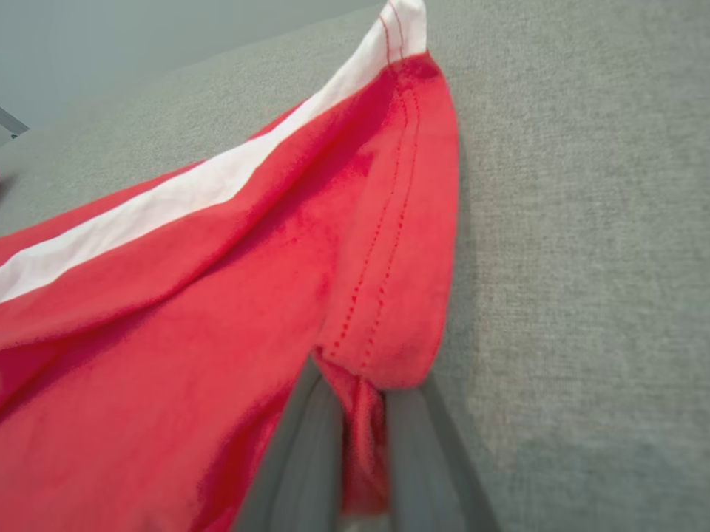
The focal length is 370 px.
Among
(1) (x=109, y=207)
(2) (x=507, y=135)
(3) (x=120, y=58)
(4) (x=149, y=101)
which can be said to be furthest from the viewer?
(3) (x=120, y=58)

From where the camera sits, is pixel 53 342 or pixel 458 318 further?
pixel 53 342

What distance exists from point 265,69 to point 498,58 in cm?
13.0

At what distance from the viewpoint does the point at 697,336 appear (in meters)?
0.079

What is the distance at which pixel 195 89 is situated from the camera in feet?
0.756

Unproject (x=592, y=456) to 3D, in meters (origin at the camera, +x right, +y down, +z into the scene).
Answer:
(0.051, 0.041, 0.077)

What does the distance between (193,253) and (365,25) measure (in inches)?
5.99

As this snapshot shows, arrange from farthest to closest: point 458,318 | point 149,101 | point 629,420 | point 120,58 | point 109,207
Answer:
point 120,58 > point 149,101 > point 109,207 > point 458,318 > point 629,420

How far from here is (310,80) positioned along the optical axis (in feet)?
0.593

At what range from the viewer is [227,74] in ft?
0.728

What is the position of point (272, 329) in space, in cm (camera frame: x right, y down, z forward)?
(-2.6, 2.0, 11.3)

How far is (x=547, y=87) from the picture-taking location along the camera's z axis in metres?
0.125

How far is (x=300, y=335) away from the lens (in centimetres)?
10.6

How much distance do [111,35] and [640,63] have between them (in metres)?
0.666

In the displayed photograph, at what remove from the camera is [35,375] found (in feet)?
0.456

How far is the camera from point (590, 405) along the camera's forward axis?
81 millimetres

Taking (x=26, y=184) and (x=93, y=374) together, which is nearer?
(x=93, y=374)

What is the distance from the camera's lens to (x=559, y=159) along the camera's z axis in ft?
0.362

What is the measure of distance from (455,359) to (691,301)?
0.183 ft

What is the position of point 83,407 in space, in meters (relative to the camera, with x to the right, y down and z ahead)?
(-0.098, 0.051, 0.126)

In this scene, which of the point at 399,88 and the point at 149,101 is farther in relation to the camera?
the point at 149,101

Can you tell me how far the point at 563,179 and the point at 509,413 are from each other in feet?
0.226

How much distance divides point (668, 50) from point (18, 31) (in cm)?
79.4
